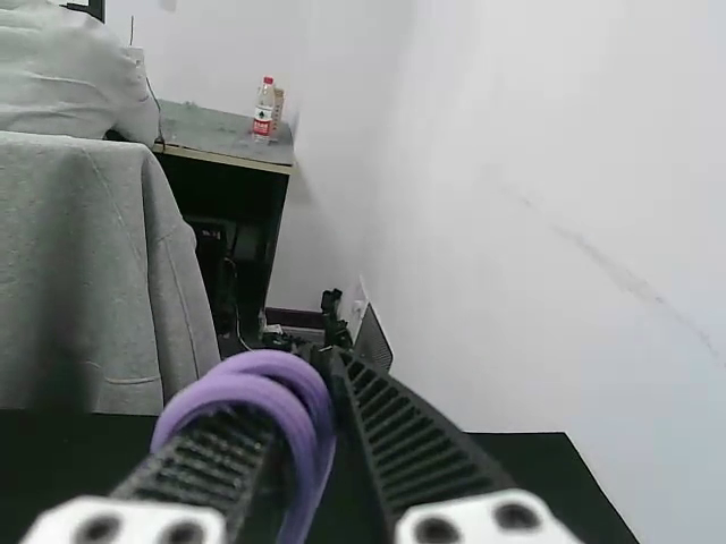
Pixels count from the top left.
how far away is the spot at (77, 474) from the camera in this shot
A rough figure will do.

48 cm

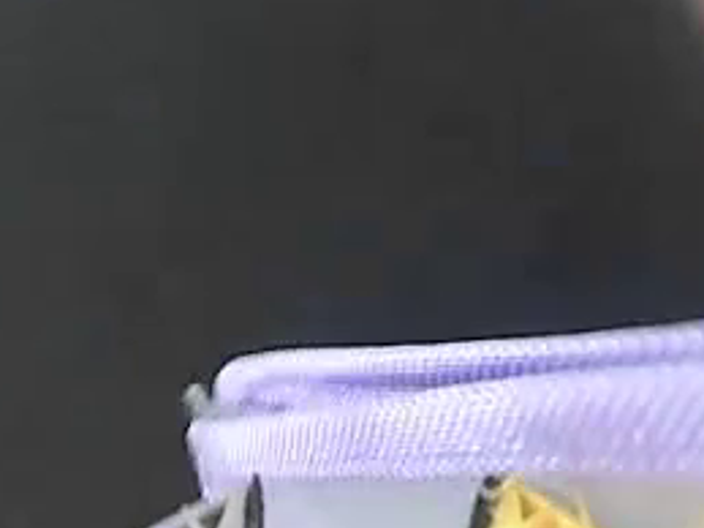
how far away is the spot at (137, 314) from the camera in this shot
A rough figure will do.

35 cm

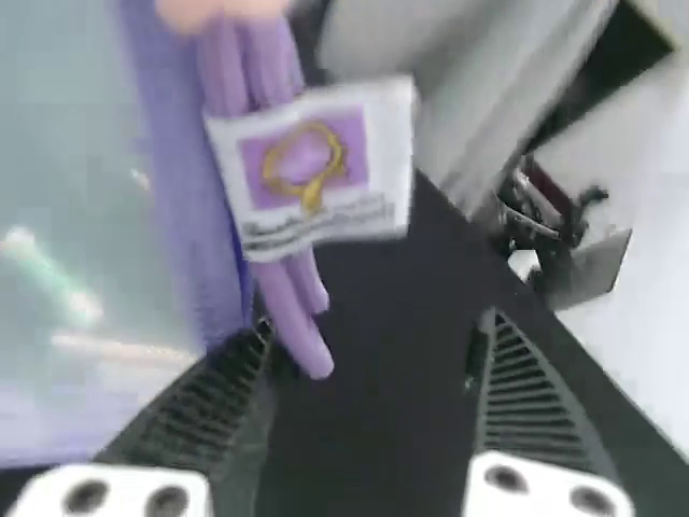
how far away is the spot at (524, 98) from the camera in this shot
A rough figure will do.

60 cm

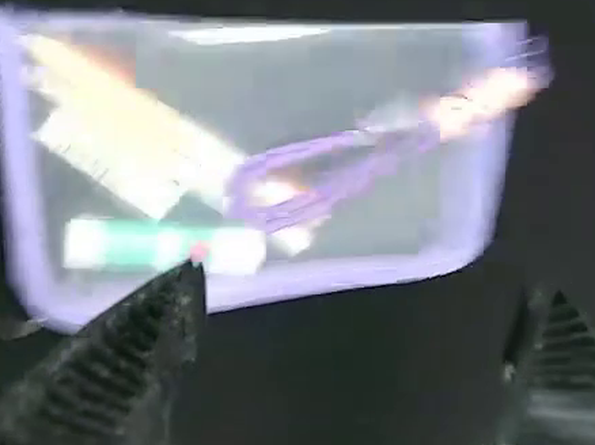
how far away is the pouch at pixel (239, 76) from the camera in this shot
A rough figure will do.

27 cm

